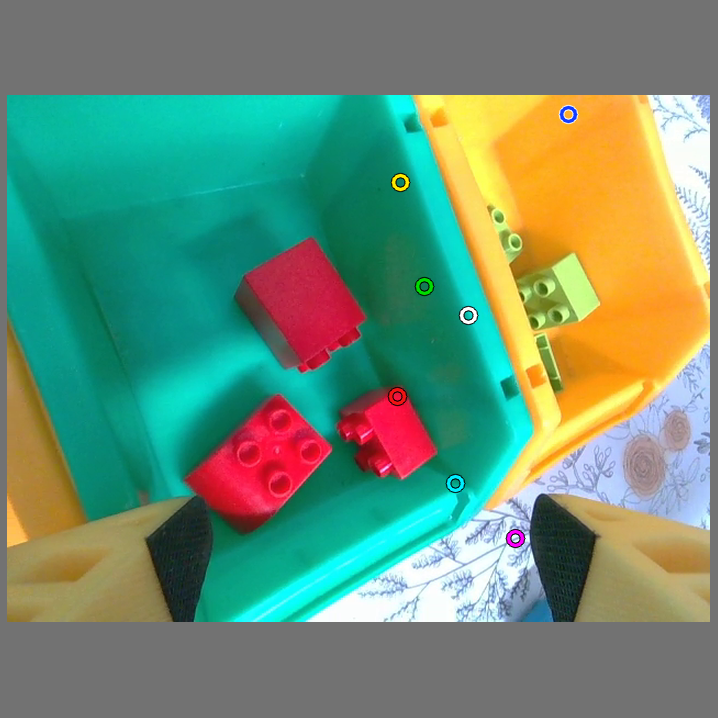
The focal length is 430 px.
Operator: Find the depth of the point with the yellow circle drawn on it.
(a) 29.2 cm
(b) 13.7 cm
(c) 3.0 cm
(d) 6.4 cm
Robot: b
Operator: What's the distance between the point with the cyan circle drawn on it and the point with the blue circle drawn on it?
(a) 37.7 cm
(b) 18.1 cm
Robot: b
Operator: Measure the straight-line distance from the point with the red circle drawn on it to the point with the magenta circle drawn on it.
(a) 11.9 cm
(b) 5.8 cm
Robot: a
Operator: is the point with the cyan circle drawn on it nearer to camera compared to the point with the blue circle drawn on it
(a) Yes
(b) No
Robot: a
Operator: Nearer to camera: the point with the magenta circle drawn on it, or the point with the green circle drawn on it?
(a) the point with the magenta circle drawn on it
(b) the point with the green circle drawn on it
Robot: b
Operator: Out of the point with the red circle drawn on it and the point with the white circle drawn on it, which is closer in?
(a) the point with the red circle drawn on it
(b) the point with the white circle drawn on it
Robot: b
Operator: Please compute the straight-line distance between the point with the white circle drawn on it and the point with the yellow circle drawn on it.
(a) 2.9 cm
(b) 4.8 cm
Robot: b
